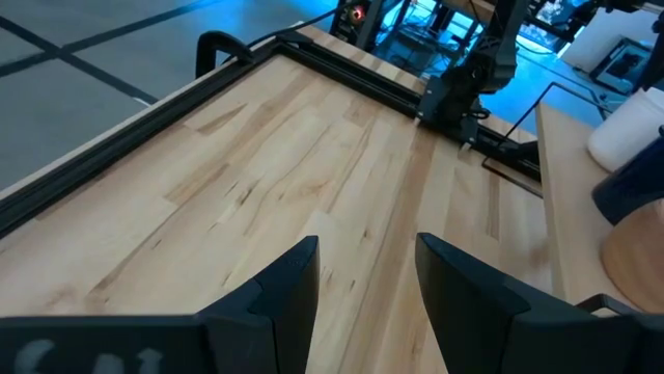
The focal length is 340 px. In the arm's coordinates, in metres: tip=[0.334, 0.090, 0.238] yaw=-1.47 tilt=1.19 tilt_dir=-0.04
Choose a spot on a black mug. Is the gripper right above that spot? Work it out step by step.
Black mug: pixel (633, 187)
Spot straight below the gripper: below the picture
Error right in the picture ≈ 0.334 m
Error up in the picture ≈ 0.189 m
Picture right, in the arm's axes = (cos(yaw), sin(yaw)) = (cos(-1.47), sin(-1.47)) = (0.101, -0.995)
Picture up, in the arm's axes = (-sin(yaw), cos(yaw)) = (0.995, 0.101)
Move = error right × picture right + error up × picture up = 0.334 × (0.101, -0.995) + 0.189 × (0.995, 0.101) = (0.222, -0.313) m
Target = tip + move = (0.334, 0.090) + (0.222, -0.313) = (0.556, -0.223) m
Length of the move = √(0.222² + (-0.313)²) = 0.384 m
Lined up (within 0.02 m)? 0.384 ≥ 0.02, so no
